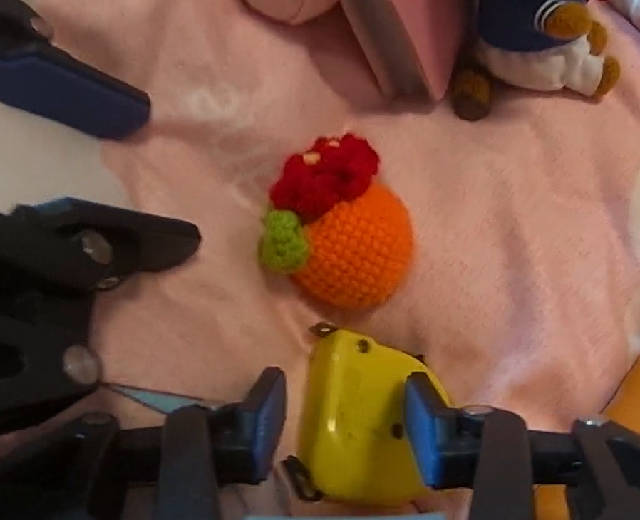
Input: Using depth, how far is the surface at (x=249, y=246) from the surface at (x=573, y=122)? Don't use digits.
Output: Fourteen centimetres
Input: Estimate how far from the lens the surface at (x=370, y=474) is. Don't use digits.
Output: Fourteen centimetres
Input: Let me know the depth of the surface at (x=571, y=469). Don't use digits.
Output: Eight centimetres
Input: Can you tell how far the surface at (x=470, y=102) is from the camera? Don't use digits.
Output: Twenty-one centimetres
